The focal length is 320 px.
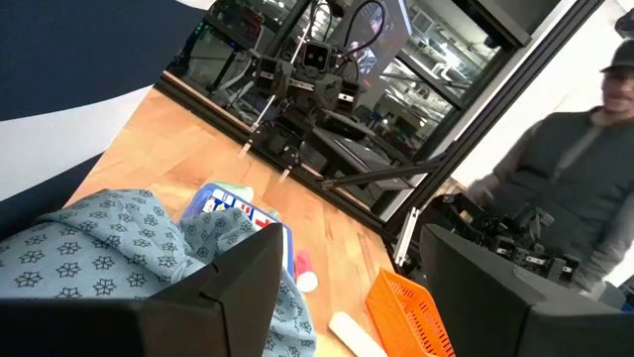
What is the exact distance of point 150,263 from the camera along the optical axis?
17.5cm

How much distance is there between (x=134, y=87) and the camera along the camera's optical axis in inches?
7.81

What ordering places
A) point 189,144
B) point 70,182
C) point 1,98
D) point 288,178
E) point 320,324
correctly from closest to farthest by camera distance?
point 1,98 → point 70,182 → point 320,324 → point 189,144 → point 288,178

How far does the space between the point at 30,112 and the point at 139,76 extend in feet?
0.243

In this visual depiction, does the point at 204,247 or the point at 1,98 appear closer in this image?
the point at 1,98

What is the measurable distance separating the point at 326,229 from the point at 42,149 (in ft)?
2.340

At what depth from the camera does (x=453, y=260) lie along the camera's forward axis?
0.276 feet

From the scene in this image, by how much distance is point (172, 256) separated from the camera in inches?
7.21

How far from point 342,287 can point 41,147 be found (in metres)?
0.549

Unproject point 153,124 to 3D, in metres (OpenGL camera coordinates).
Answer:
(-0.346, 0.119, -0.662)

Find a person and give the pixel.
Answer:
(585, 170)

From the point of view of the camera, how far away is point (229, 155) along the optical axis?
815 mm

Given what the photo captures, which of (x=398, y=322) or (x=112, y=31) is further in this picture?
(x=398, y=322)

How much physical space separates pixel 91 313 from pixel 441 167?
3.746ft

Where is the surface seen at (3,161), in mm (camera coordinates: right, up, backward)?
(-133, 9, -133)

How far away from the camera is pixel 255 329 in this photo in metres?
0.077

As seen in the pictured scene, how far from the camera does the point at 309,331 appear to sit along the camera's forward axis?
0.665 feet

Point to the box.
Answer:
[233,202]

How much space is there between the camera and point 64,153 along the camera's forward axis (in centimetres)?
17.3
